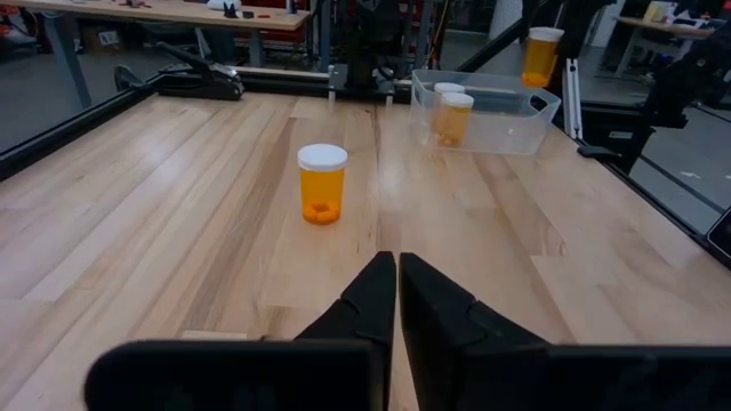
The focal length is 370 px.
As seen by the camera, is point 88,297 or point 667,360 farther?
point 88,297

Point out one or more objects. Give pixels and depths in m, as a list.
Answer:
- lone bottle [322,182]: 0.342 m

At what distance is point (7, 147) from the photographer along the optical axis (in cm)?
42.2

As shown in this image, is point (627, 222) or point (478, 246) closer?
point (478, 246)

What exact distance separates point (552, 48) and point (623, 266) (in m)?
0.299

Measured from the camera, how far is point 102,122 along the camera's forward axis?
21.35 inches

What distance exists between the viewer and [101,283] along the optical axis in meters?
0.279

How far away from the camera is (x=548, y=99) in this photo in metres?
0.560

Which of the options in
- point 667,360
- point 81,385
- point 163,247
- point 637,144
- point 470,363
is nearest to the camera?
point 667,360

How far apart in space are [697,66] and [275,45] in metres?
2.977

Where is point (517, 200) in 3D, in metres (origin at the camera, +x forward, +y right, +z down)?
(0.445, 0.180, -0.011)

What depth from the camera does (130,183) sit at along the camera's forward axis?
15.89 inches

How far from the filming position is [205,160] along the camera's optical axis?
467 millimetres

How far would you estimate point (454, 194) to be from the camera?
44.5cm

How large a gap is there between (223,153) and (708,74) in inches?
33.01

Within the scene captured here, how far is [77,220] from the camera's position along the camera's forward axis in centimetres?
34.1

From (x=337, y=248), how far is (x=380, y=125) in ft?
1.139

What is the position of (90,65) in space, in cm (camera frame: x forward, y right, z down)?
(349.6, -265.6, -137.6)
